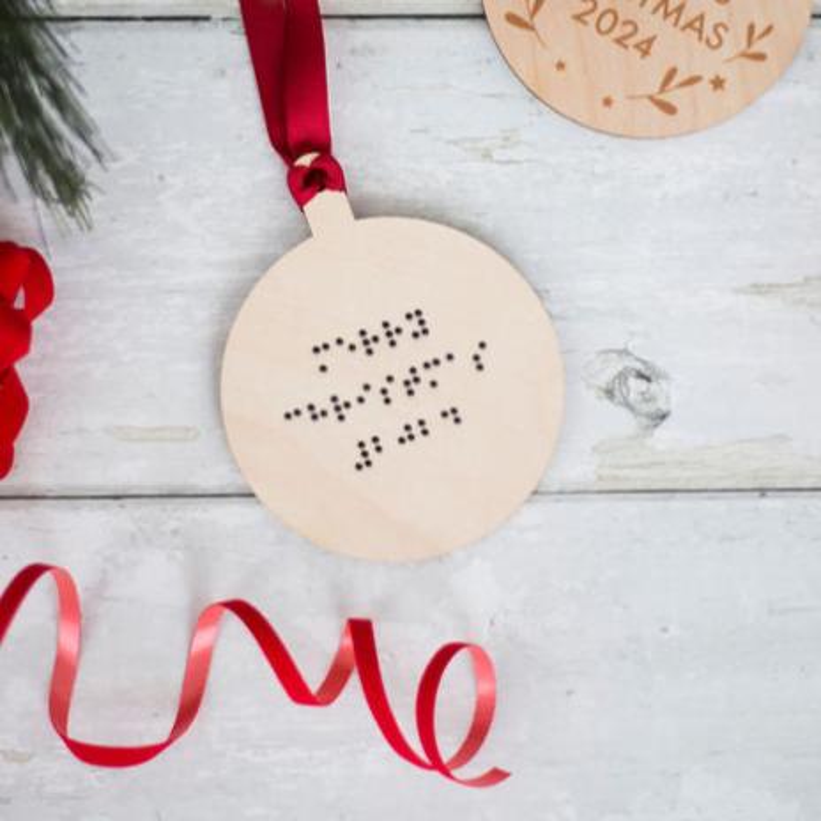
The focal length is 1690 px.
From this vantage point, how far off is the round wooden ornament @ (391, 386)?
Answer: approximately 39.5 centimetres
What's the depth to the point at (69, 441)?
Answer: approximately 40.6 centimetres
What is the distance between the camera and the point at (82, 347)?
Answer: approximately 40.3 centimetres
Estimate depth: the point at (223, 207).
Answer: approximately 39.9 centimetres
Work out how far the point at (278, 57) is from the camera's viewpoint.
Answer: approximately 39.1 centimetres
